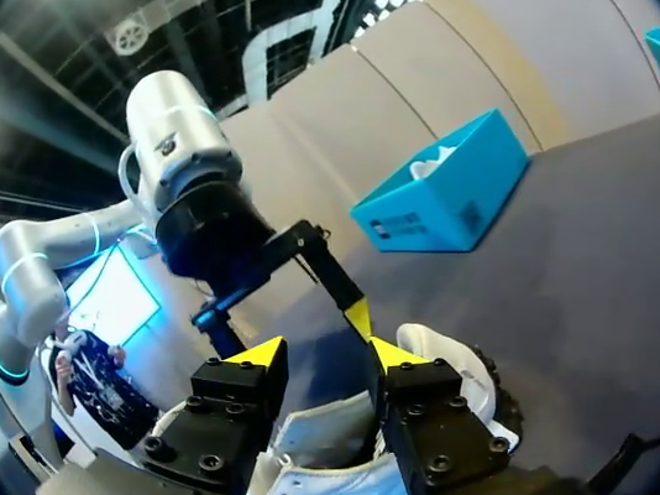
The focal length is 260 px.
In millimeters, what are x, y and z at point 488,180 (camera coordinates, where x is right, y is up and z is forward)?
(280, 117, 386)

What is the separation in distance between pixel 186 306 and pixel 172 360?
470 millimetres

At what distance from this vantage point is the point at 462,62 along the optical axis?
147.6 cm

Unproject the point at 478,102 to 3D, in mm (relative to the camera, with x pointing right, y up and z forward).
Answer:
(1179, 1139, 1572)

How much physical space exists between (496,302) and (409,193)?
0.227 metres

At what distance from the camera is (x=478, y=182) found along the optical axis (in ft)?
1.243

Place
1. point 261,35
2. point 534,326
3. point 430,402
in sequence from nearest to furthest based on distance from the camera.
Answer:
point 430,402
point 534,326
point 261,35

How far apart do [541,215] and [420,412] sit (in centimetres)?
37.0

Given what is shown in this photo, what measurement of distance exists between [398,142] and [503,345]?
1874mm

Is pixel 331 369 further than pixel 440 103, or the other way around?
pixel 440 103

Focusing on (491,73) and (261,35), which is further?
(261,35)

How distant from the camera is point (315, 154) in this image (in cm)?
185.2

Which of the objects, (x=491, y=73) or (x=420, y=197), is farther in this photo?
(x=491, y=73)

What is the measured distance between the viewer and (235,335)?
0.198m

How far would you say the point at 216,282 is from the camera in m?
0.196

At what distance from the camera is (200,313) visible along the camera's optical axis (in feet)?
0.628

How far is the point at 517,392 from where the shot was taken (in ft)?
0.477

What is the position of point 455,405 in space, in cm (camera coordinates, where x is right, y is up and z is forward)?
(4.0, -5.1, 6.6)

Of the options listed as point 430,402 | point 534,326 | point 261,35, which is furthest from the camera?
point 261,35

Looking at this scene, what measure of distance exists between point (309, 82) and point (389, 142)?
2.588 ft

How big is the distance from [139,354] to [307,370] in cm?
190.5

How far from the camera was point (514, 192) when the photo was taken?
1.289ft

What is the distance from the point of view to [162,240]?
0.133m
